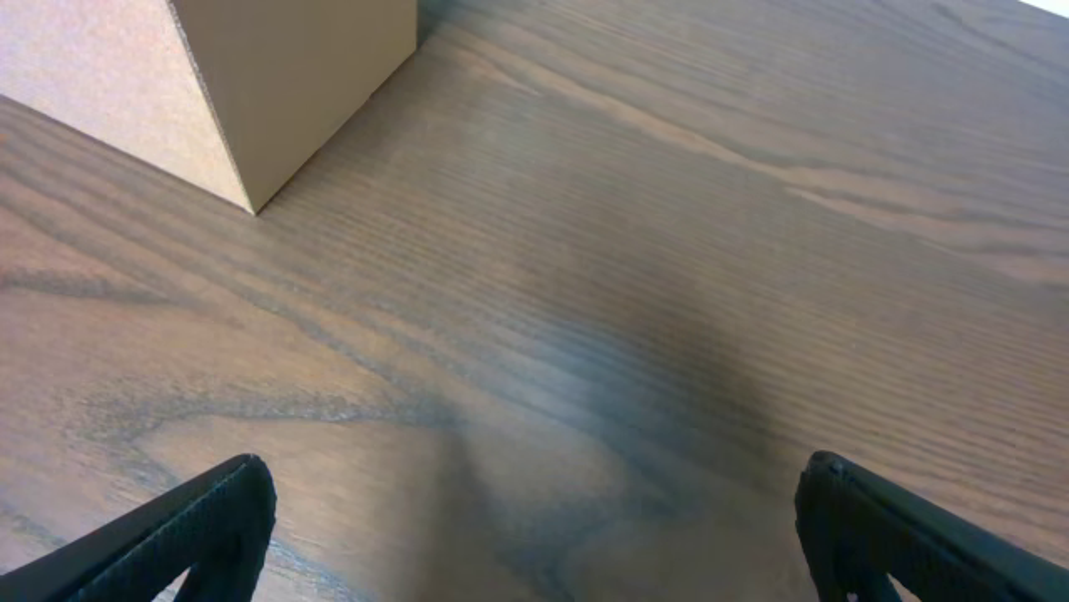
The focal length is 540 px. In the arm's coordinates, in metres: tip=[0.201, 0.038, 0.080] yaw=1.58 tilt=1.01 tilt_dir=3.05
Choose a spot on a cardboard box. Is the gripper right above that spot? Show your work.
Cardboard box: pixel (212, 84)
Going straight down, the gripper lands at: (481, 565)
Offset right in the picture ≈ -0.100 m
Offset up in the picture ≈ 0.128 m
Picture right, in the arm's axes = (cos(yaw), sin(yaw)) = (cos(1.58), sin(1.58)) = (-0.009, 1.000)
Picture up, in the arm's axes = (-sin(yaw), cos(yaw)) = (-1.000, -0.009)
Move = offset right × picture right + offset up × picture up = -0.100 × (-0.009, 1.000) + 0.128 × (-1.000, -0.009) = (-0.127, -0.101) m
New position = tip + move = (0.201, 0.038) + (-0.127, -0.101) = (0.074, -0.063) m
Distance to move = √((-0.127)² + (-0.101)²) = 0.162 m
Lined up (within 0.02 m)? 0.162 ≥ 0.02, so no
